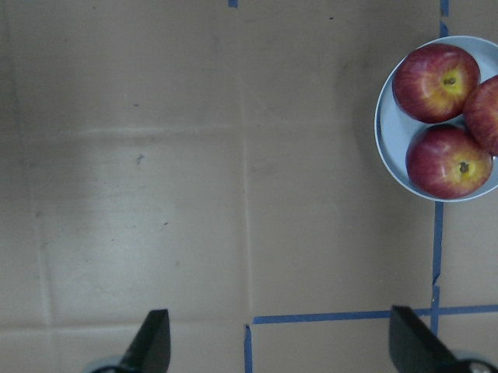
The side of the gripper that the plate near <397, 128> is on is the right.
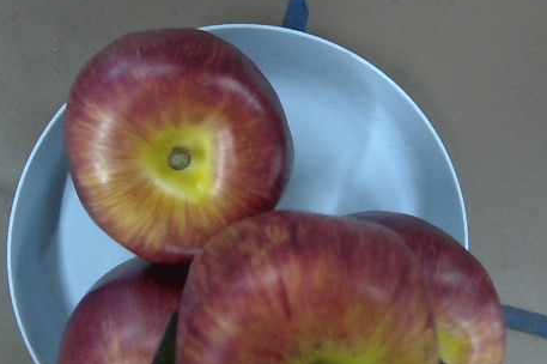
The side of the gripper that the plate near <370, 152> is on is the right.
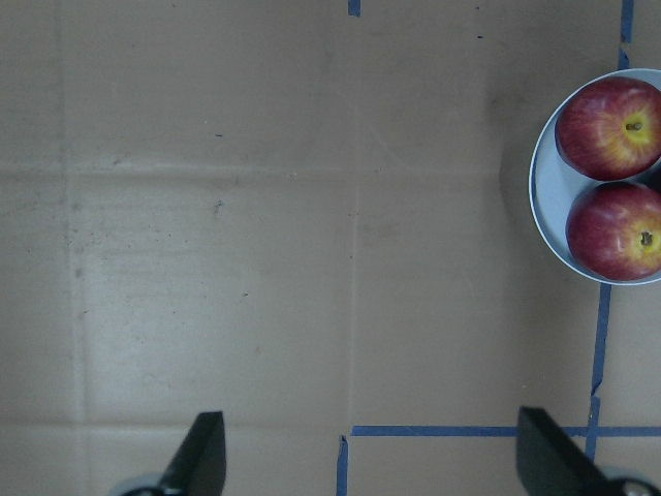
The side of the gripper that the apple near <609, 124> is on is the right.
